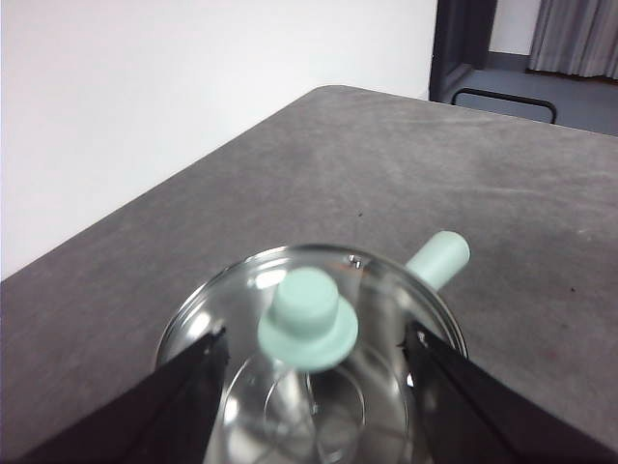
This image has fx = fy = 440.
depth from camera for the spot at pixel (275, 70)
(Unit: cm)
77.8 cm
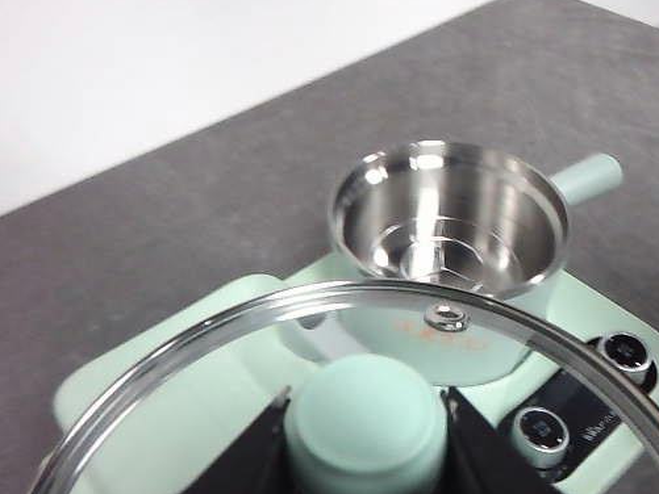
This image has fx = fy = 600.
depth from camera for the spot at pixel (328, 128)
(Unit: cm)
72.2 cm
